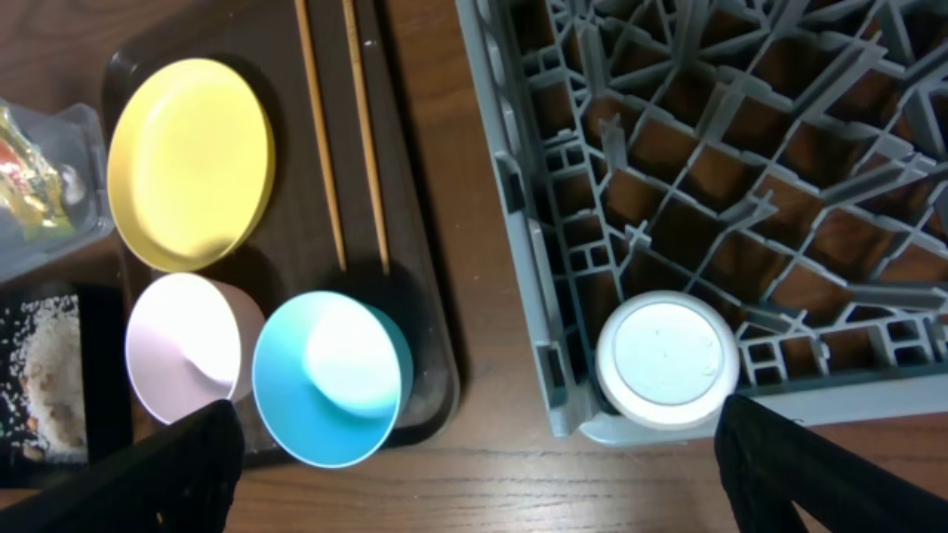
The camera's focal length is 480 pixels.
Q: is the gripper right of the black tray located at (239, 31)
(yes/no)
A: yes
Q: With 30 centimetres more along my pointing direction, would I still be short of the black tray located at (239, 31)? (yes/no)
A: yes
